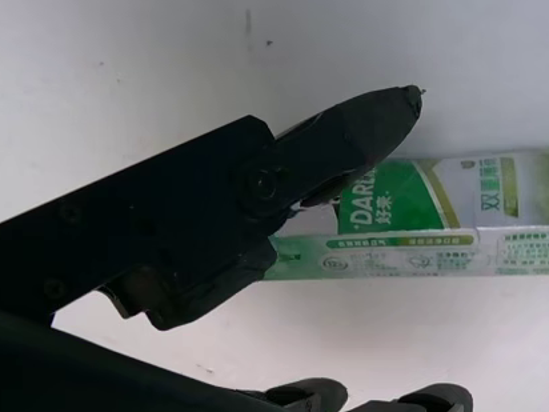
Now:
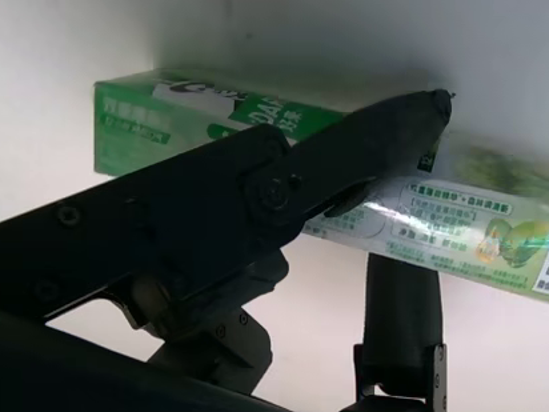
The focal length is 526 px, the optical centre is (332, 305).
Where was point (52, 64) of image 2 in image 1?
[95, 133]
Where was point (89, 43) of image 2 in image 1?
[127, 103]
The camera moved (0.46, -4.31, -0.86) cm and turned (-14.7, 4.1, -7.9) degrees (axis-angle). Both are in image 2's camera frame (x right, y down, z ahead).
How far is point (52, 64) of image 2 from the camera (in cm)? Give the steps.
Match in image 1: (95, 133)
Lens distortion: small
Without the rotation = (95, 133) rotated by (14.7, -4.1, 7.9) degrees = (51, -86)
Shift in y = -86 - 64 = -150 px
Pixels from centre = -86 - 305 = -391 px
Depth = (focal length * move down - pixels from centre * move ahead) / shift = (526 * (-4.31) - (-391) * (-0.86)) / (-150) = (-2267.06 - 336.26) / (-150) = -2603.32 / (-150) = 17.4 cm
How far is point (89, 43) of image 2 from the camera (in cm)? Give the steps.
Match in image 1: (127, 103)
Lens distortion: small
Without the rotation = (127, 103) rotated by (14.7, -4.1, 7.9) degrees = (91, -120)
Shift in y = -120 - 43 = -163 px
Pixels from centre = -120 - 305 = -425 px
Depth = (focal length * move down - pixels from centre * move ahead) / shift = (526 * (-4.31) - (-425) * (-0.86)) / (-163) = (-2267.06 - 365.5) / (-163) = -2632.56 / (-163) = 16.2 cm
